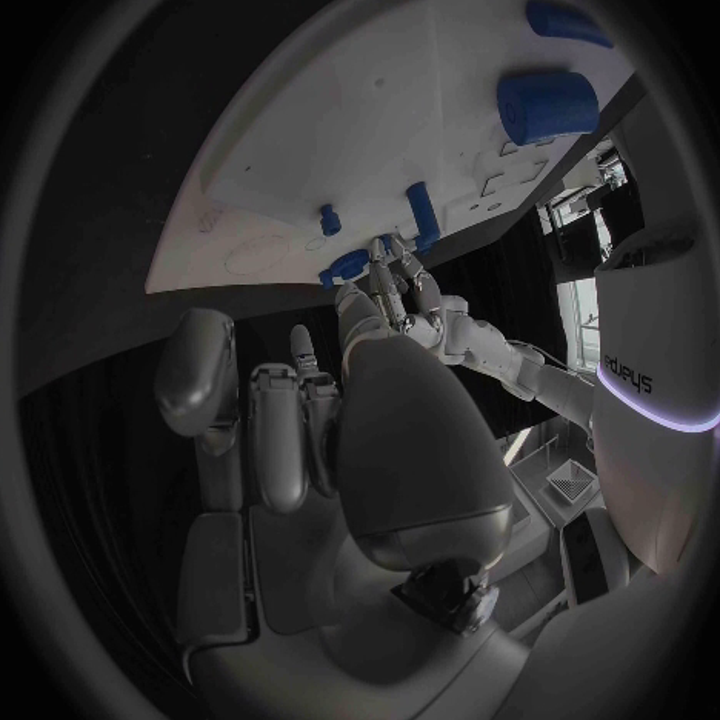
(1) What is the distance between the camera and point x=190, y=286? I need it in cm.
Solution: 14.6 cm.
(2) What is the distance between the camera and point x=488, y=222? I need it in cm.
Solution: 35.1 cm.
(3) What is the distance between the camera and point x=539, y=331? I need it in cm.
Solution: 113.3 cm.
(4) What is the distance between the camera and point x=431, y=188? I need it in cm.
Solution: 14.4 cm.
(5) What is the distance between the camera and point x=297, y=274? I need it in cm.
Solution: 26.1 cm.
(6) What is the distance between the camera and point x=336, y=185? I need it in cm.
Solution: 10.5 cm.
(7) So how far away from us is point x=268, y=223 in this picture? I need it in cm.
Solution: 13.2 cm.
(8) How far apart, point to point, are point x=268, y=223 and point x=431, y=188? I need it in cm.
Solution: 13.2 cm.
